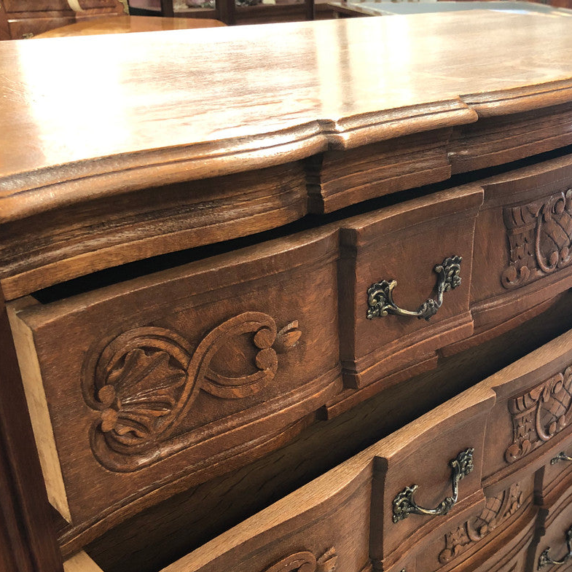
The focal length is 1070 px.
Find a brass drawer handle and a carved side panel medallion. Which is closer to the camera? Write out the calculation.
Brass drawer handle: pixel (429, 307), depth ≈ 99.1 cm
Carved side panel medallion: pixel (173, 382), depth ≈ 80.7 cm
Depths: 80.7 < 99.1
Closer to the camera: carved side panel medallion
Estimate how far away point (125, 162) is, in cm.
73.1
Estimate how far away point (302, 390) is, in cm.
91.6
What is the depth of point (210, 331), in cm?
81.5
